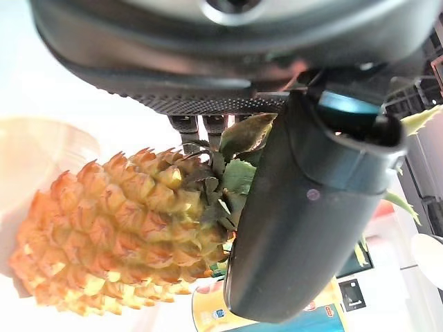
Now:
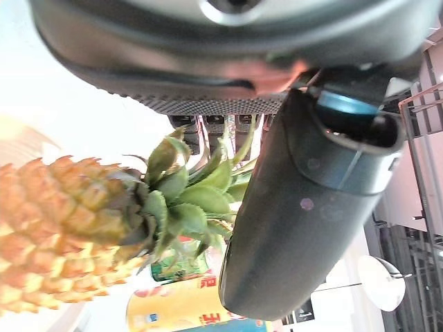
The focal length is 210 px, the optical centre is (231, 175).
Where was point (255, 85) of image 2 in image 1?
on the gripper
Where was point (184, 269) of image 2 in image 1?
hidden
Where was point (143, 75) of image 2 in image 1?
on the gripper
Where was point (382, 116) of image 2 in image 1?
on the gripper
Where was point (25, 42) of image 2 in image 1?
hidden
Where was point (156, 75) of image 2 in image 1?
on the gripper
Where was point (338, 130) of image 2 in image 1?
on the gripper
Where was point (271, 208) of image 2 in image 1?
on the gripper
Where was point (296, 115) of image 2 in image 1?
on the gripper
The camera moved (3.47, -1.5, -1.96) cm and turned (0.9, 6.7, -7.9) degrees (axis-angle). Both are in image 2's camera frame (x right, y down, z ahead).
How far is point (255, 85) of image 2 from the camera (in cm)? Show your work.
In image 1: it moves with the camera, so can't triangulate
Estimated depth ≈ 5.5 cm
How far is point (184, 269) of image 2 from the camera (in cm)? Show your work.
In image 1: hidden, so can't triangulate
Estimated depth ≈ 39.0 cm
